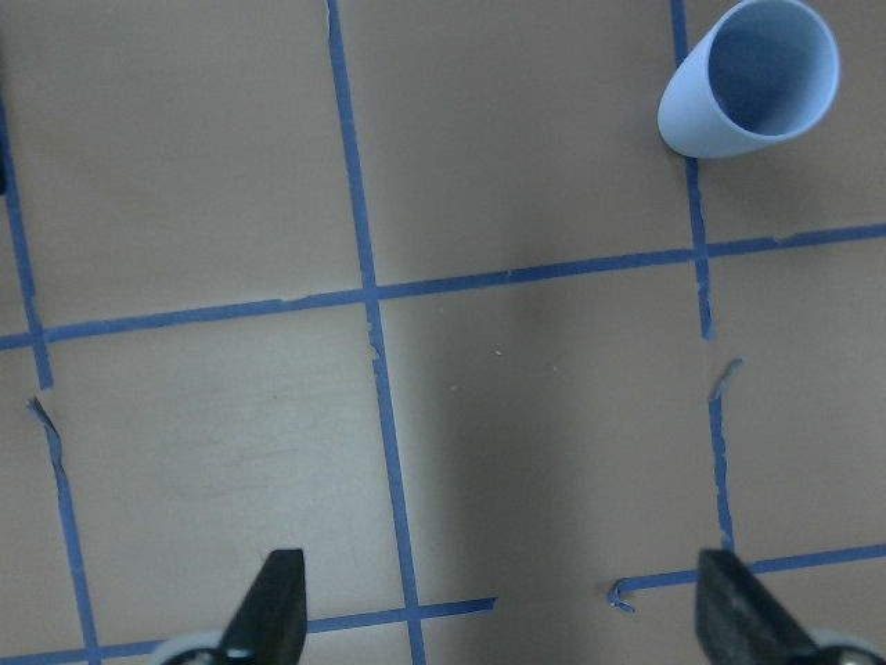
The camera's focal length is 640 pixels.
### Would the gripper have to move left or right to meet the cup at (757,82)?
right

